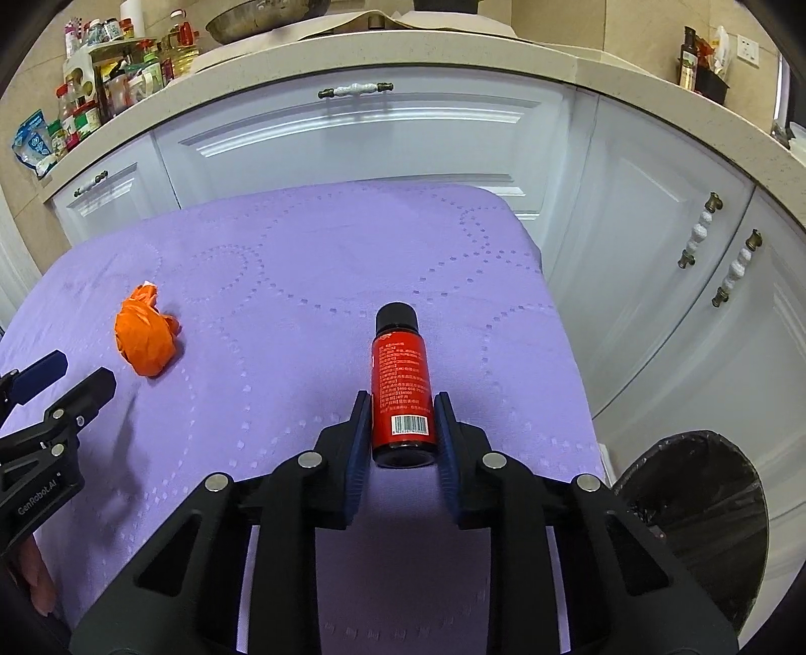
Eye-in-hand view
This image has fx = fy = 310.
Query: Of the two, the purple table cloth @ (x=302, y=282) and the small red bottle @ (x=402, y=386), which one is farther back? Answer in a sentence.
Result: Of the purple table cloth @ (x=302, y=282) and the small red bottle @ (x=402, y=386), the more distant from the viewpoint is the purple table cloth.
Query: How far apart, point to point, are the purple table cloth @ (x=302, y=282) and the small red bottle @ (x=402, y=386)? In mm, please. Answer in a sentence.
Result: A string stretched from the purple table cloth @ (x=302, y=282) to the small red bottle @ (x=402, y=386) would measure 106 millimeters.
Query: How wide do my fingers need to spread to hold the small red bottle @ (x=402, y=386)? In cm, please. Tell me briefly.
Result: The small red bottle @ (x=402, y=386) is approximately 2.3 centimeters in width.
